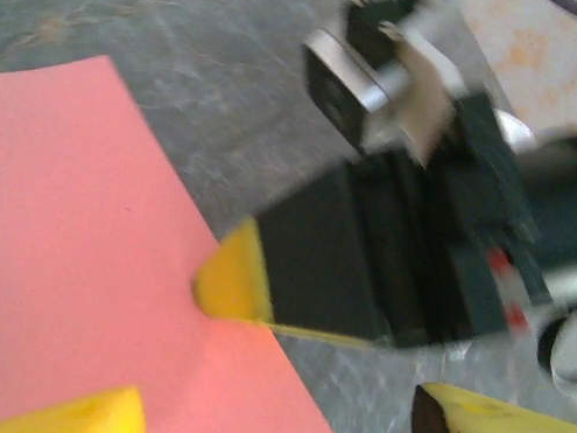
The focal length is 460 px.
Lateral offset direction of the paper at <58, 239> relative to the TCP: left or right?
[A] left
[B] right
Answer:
[A]
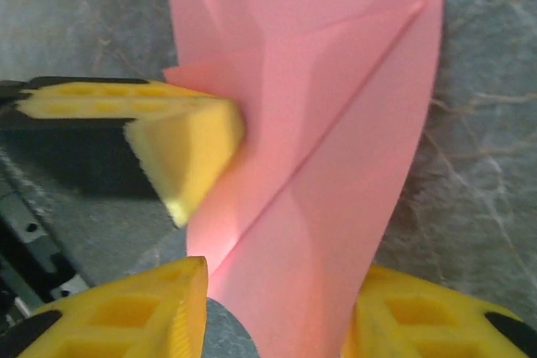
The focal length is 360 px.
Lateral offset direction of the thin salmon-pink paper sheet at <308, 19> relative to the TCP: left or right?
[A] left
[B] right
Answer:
[B]
